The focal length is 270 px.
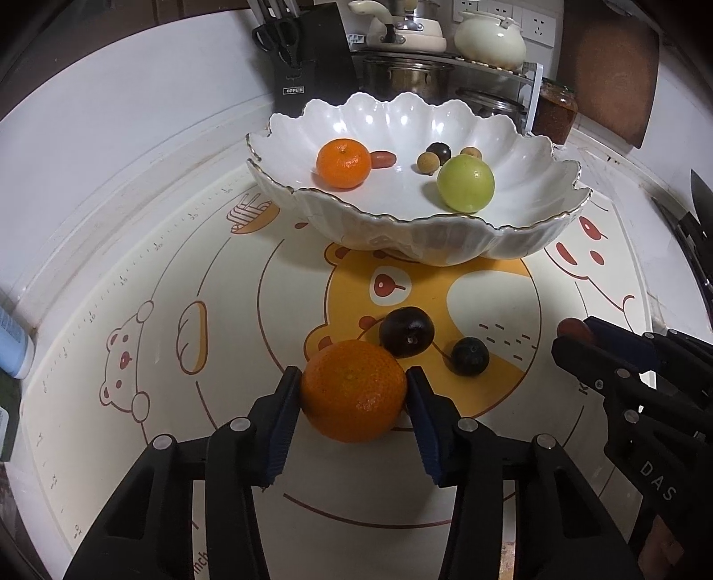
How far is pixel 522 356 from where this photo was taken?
0.139 m

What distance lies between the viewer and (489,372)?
13.5 cm

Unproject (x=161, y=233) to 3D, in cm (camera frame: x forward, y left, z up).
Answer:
(22.7, 19.9, 7.2)

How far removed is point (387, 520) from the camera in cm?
9.5

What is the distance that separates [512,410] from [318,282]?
0.462 ft

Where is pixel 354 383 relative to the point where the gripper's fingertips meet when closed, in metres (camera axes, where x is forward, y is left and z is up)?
(-0.031, -0.001, 0.005)

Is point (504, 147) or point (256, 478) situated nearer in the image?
point (256, 478)

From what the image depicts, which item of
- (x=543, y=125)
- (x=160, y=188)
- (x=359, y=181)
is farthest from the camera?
(x=543, y=125)

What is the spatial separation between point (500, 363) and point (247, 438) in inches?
5.25

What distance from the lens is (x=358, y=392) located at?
3.85 inches

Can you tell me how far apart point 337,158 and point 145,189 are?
10.81 inches

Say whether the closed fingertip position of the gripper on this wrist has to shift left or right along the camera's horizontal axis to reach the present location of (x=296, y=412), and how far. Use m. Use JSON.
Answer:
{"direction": "left", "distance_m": 0.022}

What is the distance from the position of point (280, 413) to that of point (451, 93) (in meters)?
0.734

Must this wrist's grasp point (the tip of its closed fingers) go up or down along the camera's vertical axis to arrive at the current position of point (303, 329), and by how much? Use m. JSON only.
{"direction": "up", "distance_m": 0.019}

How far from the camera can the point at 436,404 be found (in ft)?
0.292

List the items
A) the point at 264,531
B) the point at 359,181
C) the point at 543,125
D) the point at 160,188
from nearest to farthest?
1. the point at 264,531
2. the point at 359,181
3. the point at 160,188
4. the point at 543,125

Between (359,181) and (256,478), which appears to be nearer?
(256,478)

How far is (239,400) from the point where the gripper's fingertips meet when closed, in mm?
63

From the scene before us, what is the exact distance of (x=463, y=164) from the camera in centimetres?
17.8

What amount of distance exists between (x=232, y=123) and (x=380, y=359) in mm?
435

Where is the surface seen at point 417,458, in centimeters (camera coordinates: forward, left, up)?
(11.2, -3.0, -7.3)

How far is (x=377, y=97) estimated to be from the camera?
466 mm

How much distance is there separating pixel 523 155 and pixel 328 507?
13.26 inches

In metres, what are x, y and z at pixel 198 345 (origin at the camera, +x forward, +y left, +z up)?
(0.152, 0.097, -0.026)

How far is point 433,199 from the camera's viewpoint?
219 millimetres

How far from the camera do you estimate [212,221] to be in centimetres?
22.9

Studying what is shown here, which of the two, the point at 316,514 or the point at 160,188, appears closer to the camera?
the point at 316,514
